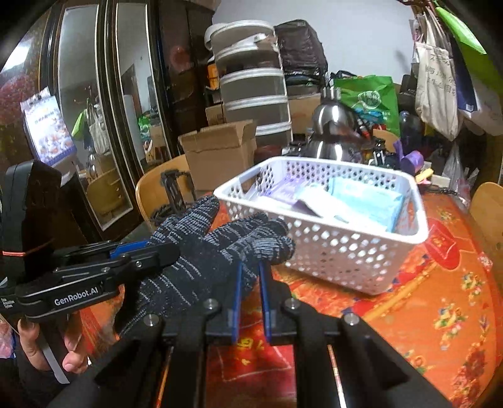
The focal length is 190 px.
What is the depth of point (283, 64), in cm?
78.8
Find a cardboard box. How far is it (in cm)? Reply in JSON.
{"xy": [219, 152], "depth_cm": 52.4}
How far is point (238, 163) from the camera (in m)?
0.53
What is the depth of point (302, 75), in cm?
76.8
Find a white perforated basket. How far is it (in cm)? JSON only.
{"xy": [358, 260], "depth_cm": 19.0}
